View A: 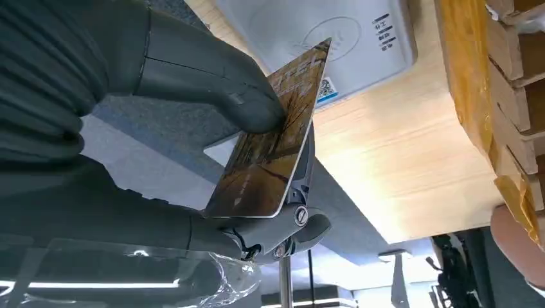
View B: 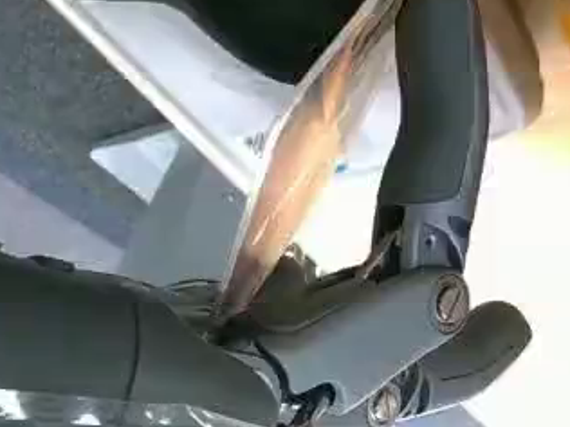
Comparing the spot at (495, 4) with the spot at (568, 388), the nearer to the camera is the spot at (495, 4).
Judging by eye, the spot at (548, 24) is 20.6cm from the camera.
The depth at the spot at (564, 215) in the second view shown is 28.7cm.
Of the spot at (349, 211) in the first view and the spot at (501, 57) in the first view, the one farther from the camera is the spot at (349, 211) in the first view.
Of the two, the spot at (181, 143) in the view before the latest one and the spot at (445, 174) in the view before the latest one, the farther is the spot at (181, 143) in the view before the latest one.
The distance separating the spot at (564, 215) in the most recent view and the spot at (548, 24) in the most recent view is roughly 10.2cm.
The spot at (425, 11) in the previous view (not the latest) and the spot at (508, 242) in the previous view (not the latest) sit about 41.3cm from each other.
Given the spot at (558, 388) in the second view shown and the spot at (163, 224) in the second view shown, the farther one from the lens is the spot at (163, 224) in the second view shown.
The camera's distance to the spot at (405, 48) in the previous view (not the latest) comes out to 17.0cm.
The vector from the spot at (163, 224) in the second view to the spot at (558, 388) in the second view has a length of 106.2cm.
